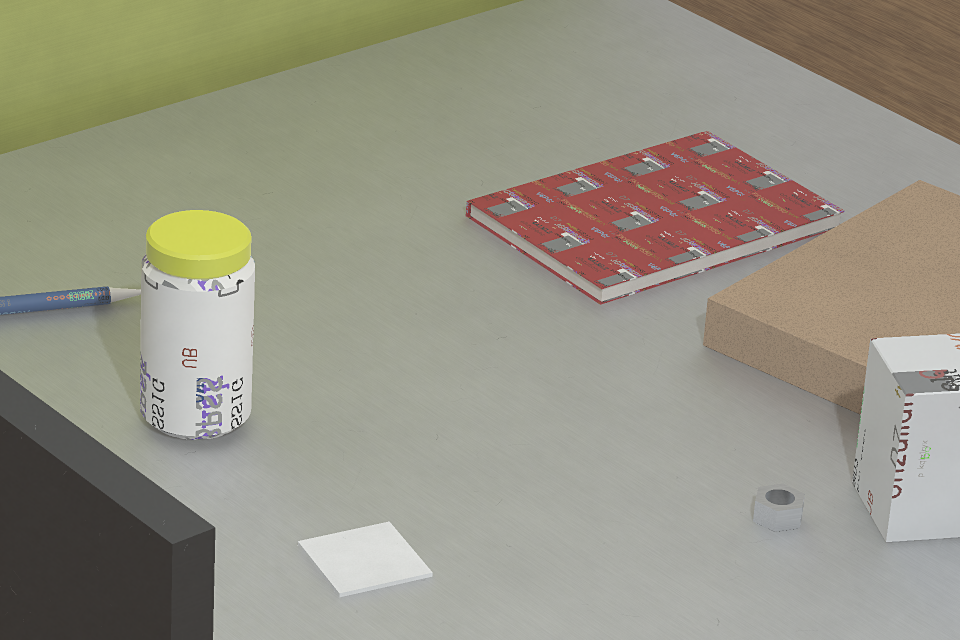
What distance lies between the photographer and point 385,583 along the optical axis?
180.0cm

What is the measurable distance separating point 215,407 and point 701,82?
0.596 metres

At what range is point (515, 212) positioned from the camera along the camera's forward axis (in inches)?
85.08

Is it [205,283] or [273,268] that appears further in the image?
[273,268]

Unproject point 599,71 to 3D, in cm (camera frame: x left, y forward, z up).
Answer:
(-8.3, 238.2, 17.2)

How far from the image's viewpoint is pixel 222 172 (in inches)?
87.14

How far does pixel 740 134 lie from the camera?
230.6 cm

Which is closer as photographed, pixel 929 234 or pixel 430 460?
pixel 430 460

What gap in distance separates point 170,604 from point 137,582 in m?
0.021

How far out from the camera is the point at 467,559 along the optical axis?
5.999 feet

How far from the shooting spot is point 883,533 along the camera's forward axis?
186.9cm

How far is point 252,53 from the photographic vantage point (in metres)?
2.366

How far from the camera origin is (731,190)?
2205mm

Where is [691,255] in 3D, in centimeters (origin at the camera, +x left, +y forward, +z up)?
(-13.1, 212.3, 4.0)

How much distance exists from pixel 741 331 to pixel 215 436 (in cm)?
32.4

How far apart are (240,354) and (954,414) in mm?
393

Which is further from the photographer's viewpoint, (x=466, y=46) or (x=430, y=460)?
(x=466, y=46)

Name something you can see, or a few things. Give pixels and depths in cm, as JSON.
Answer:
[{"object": "book", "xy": [653, 216], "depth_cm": 216.7}]
